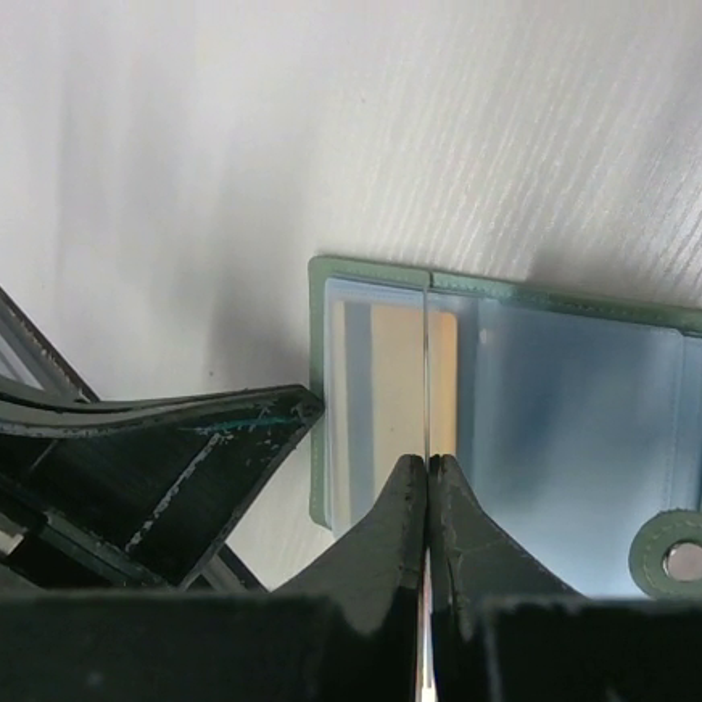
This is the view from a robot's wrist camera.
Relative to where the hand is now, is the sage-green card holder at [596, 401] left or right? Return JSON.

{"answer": "right"}

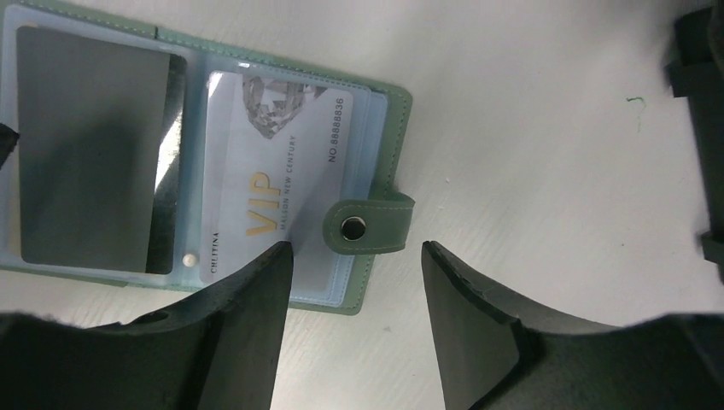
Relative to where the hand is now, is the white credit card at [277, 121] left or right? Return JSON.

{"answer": "left"}

